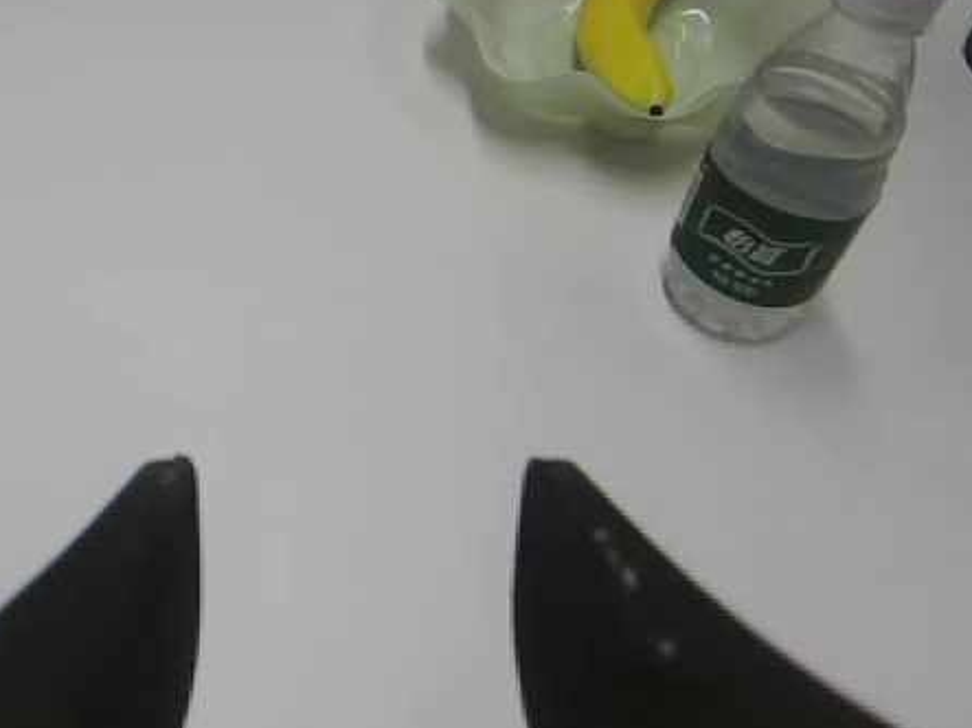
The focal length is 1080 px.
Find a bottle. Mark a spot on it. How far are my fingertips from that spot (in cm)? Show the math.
Where the fingertips would meet: at (351, 532), depth ≈ 12.0 cm
Bottle: at (793, 176), depth ≈ 39.2 cm
Forward = object depth − fingertip depth = 39.2 − 12.0 = 27.2 cm
Right of the fingertips ≈ 16.5 cm
Down from the fingertips ≈ -5.8 cm
Total distance = √(forward² + right² + down²) = √(27.2² + 16.5² + (-5.8)²) = 32.3 cm
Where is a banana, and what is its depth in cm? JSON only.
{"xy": [622, 51], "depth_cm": 51.9}
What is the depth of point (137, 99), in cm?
54.4
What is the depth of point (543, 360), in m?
0.45
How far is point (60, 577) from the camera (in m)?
0.09
